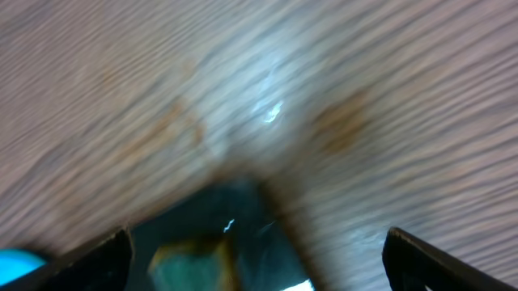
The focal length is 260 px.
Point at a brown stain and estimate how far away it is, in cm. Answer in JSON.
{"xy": [338, 124], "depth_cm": 16.8}
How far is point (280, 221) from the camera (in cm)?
18.4
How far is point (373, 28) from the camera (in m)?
0.156
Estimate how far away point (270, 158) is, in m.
0.178
